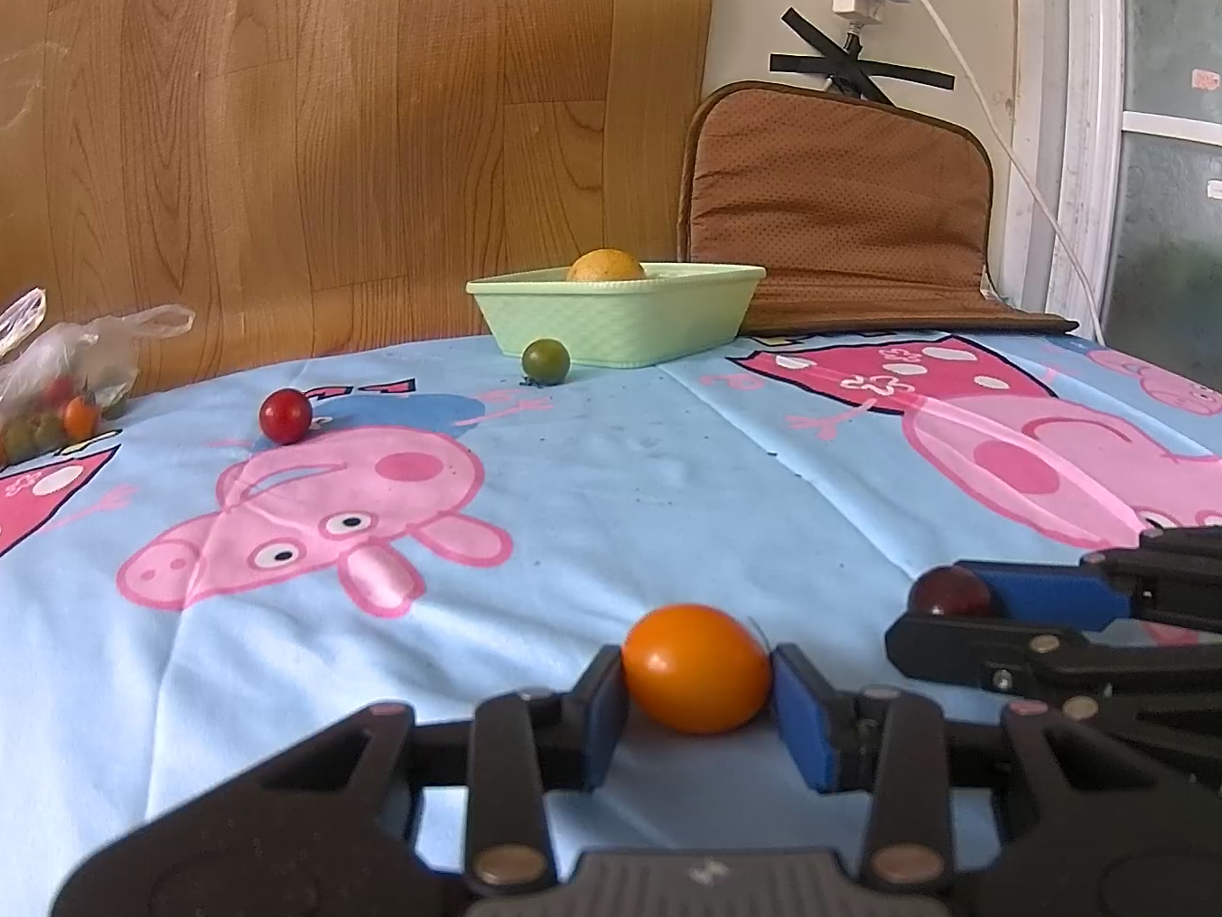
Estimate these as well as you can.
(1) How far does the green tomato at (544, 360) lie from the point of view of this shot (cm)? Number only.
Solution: 36.6
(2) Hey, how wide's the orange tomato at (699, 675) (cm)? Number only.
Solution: 3.1
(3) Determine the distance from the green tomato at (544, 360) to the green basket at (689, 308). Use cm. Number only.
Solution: 10.2
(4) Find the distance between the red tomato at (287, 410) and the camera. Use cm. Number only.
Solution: 28.9
